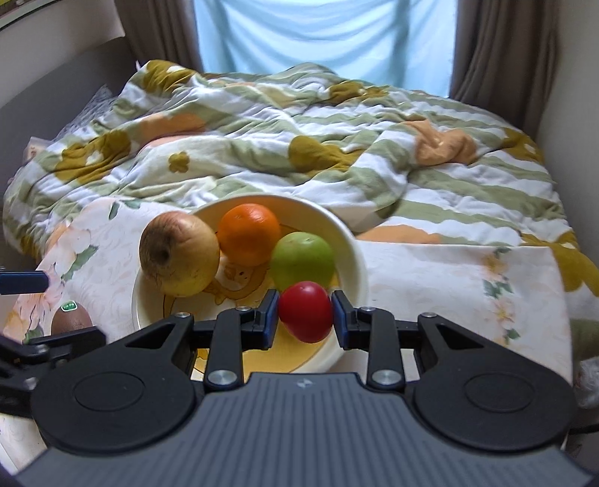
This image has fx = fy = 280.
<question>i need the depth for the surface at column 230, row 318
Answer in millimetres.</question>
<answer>I'd estimate 91 mm.</answer>
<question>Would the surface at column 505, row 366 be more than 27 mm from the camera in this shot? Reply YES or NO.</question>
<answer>YES.</answer>
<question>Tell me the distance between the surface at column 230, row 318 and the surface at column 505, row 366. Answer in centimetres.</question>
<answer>Around 8.6 cm.</answer>
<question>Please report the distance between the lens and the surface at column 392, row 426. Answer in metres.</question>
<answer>About 0.041 m from the camera.</answer>
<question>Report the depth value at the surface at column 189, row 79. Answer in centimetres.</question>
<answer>82.5 cm from the camera.</answer>
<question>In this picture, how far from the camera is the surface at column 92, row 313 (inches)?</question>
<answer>It's about 8.9 in away.</answer>
